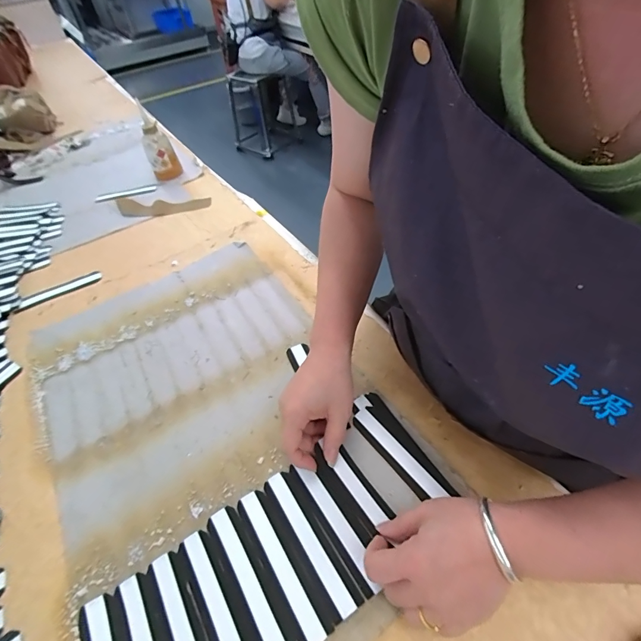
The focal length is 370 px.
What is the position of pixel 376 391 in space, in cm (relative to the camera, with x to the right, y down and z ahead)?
(6.8, 8.6, 45.5)

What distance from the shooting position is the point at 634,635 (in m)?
0.290

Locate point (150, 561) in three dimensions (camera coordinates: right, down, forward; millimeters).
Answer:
(-163, 231, 359)

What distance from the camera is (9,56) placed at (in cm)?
134.7

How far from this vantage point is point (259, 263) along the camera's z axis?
2.083 feet

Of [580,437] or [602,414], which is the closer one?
[602,414]

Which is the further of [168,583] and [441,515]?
[168,583]

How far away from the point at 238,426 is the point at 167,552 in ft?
0.458

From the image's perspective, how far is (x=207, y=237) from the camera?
0.708 metres

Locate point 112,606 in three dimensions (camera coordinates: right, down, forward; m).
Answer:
(-0.190, 0.261, 0.342)

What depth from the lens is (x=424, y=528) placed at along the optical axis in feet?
0.984

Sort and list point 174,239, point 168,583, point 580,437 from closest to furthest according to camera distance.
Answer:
point 580,437, point 168,583, point 174,239

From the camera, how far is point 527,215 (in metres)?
0.161

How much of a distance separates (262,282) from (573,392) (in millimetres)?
486

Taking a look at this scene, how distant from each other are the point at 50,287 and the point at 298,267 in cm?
42.4

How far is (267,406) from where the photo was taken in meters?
0.461

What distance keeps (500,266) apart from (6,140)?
4.551 ft

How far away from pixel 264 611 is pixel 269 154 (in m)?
2.502

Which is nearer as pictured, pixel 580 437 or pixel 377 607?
pixel 580 437

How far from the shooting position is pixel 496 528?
0.276 meters

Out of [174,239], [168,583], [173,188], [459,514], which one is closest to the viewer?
[459,514]

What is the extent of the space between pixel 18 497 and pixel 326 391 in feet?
1.206

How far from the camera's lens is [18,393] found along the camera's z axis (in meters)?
0.506
